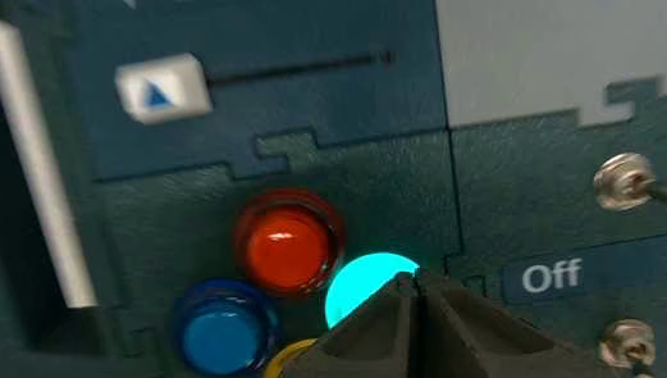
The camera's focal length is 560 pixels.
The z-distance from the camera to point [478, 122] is 0.152 metres.
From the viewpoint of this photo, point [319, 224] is 0.153 metres away.
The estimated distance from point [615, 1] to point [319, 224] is 0.101 metres.
